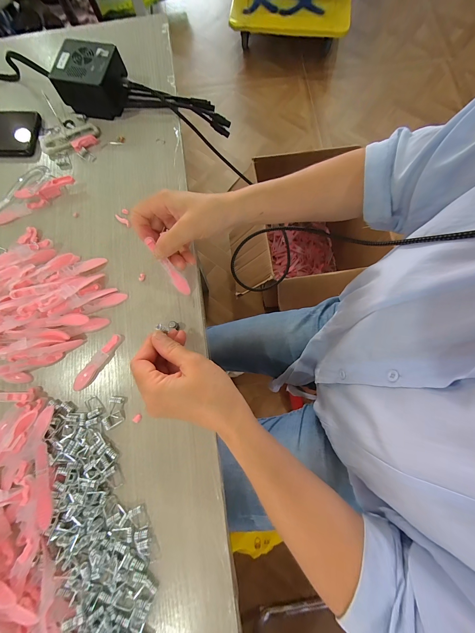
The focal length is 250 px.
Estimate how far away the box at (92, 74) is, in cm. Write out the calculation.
Endpoints: (88, 40), (88, 117)
True span ~ 11.0 cm
Span in the image = 117 - 40 = 77 px
Depth = focal length * true span / span in the image = 250 * 11.0 / 77 = 35.7 cm
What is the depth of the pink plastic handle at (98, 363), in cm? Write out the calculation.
Endpoints: (120, 335), (74, 390)
True span ~ 8.6 cm
Span in the image = sqrt((120 - 74)**2 + (390 - 335)**2) = 72 px
Depth = focal length * true span / span in the image = 250 * 8.6 / 72 = 29.9 cm
